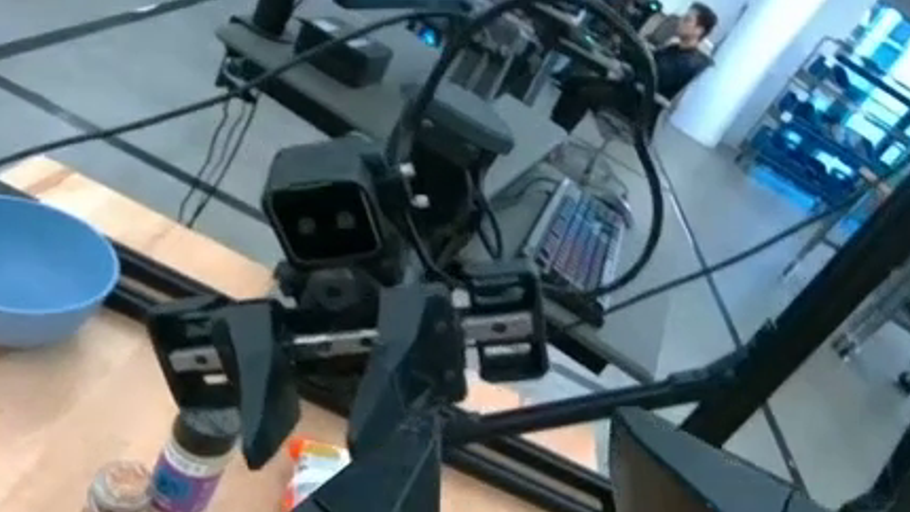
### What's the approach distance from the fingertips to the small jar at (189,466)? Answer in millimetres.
Approx. 306 millimetres

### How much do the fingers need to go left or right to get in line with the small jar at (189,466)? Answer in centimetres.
19.4 centimetres left

